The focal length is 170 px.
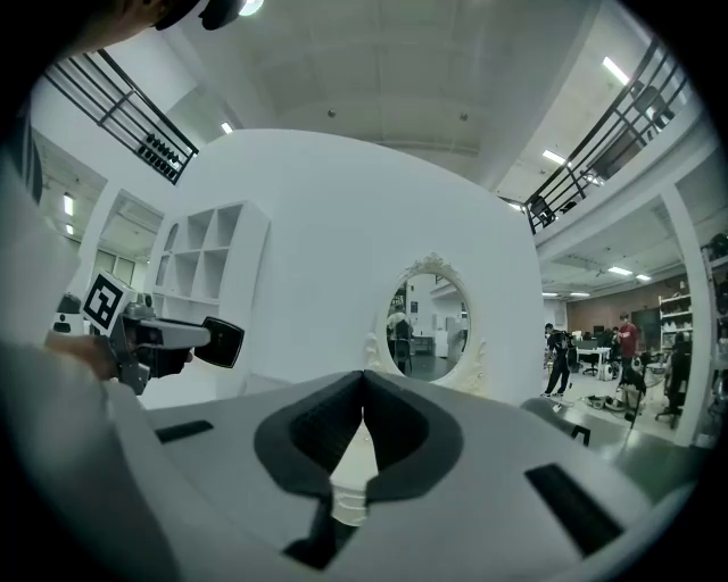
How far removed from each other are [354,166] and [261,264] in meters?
0.97

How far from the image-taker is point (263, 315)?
3.139 feet

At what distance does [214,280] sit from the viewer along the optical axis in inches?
37.21

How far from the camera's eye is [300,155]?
121.3cm

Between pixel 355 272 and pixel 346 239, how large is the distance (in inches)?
8.56

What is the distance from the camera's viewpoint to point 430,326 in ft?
2.89

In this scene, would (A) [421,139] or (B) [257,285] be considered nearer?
(B) [257,285]

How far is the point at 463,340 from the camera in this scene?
2.766 ft

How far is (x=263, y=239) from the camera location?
105.6cm

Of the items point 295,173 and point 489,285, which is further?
point 295,173

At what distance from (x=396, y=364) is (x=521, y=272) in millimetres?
970

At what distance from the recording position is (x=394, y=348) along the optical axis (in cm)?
83.3

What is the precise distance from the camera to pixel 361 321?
2.965ft

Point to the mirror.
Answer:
(432, 318)

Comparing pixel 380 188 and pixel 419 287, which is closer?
pixel 419 287

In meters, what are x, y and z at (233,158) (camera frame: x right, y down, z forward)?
(-1.404, -1.411, 1.319)

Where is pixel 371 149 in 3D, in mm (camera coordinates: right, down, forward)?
(59, -1129, 1164)

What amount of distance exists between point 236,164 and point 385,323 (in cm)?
207.9
